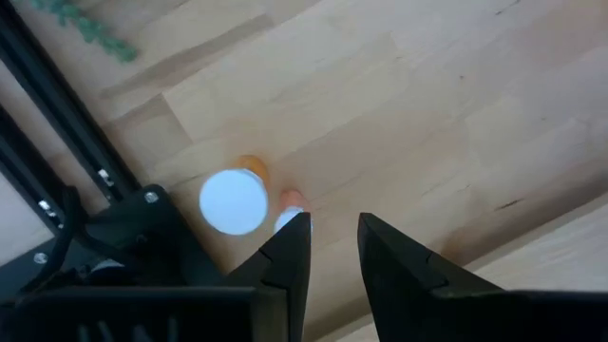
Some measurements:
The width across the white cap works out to 0.045 meters.
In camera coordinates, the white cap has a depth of 0.205 meters.
